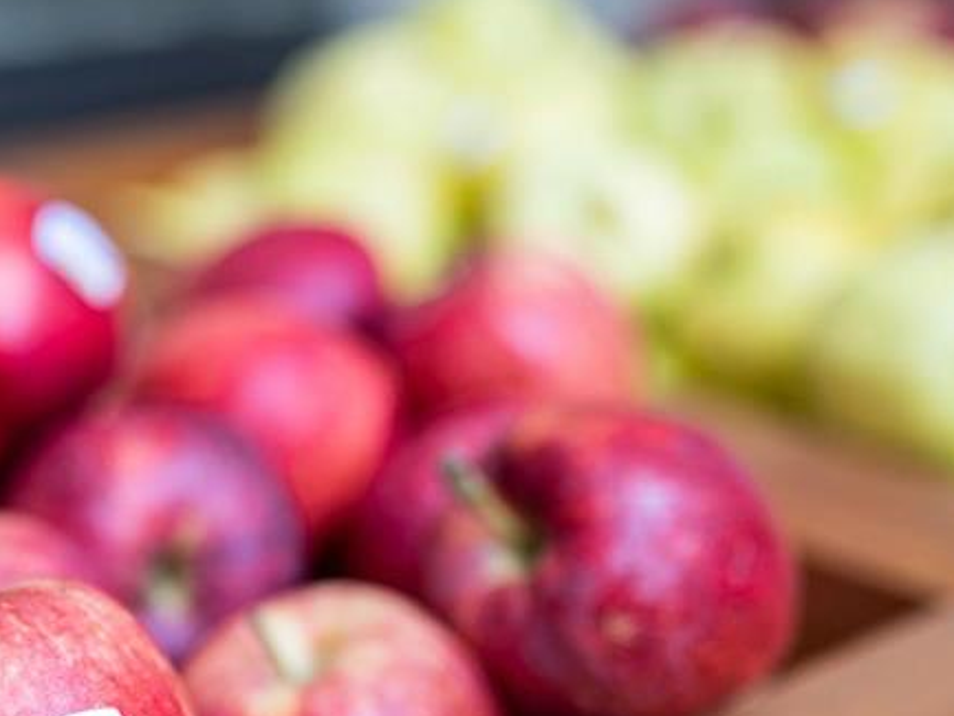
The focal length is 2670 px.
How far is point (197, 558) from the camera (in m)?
0.578
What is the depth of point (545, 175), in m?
0.887
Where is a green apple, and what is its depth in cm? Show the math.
Location: (767, 296)
Edge pixels: (701, 373), (840, 210)
Size in pixels = sqrt((840 - 701)**2 + (373 - 210)**2) = 214 px
Actual size ~ 6.5 cm
Distance from the camera = focal length * actual size / size in pixels = 2670 * 6.5 / 214 = 81.1 cm
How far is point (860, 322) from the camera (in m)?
0.728
